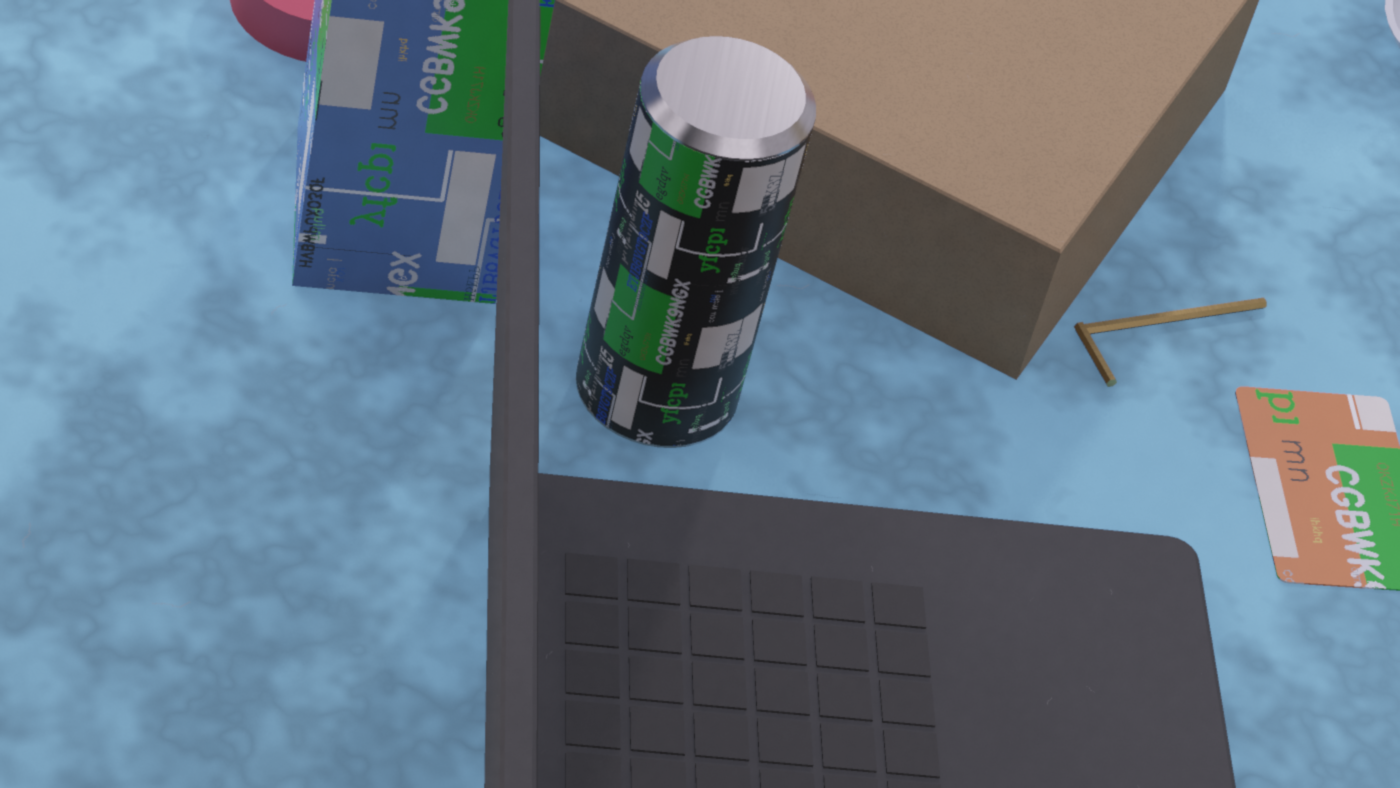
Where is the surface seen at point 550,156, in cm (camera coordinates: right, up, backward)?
(-5.1, 8.1, -124.0)

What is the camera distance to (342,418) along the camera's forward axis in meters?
1.140

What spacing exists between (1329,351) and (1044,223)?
0.438 feet

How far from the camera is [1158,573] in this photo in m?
1.140

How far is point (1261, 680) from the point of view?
113.3cm

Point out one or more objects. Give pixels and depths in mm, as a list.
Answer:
- can [693, 239]: 1085 mm

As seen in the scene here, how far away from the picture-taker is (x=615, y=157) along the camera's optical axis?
48.57 inches

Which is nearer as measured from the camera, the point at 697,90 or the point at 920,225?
the point at 697,90

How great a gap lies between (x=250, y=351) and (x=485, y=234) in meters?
0.083

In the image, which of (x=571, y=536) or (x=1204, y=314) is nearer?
(x=571, y=536)

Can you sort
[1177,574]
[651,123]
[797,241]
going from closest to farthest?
[651,123]
[1177,574]
[797,241]

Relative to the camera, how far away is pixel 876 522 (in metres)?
1.134

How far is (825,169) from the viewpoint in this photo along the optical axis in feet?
3.906

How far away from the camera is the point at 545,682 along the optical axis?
3.498 ft

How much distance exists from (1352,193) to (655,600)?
0.350 meters

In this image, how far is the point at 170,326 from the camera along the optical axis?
1.154m

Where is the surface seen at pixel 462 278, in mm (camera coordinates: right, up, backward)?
(-77, 37, -1176)

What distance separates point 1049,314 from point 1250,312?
0.088m
